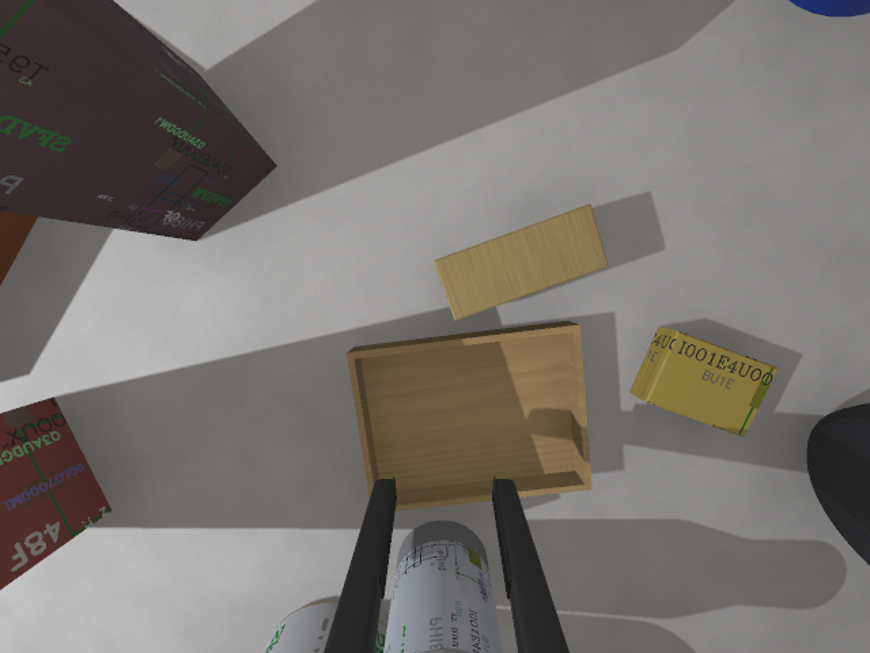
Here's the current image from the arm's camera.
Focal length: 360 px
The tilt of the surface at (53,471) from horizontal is 90°.
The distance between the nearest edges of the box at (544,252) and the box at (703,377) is 47 millimeters.
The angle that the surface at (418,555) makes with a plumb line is 0°.
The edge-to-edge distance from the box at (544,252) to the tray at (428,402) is 10 millimeters.
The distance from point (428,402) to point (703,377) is 127 millimeters.
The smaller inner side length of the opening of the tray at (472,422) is 74 millimeters.
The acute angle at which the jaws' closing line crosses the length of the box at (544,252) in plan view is 19°.
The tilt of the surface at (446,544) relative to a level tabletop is 89°.
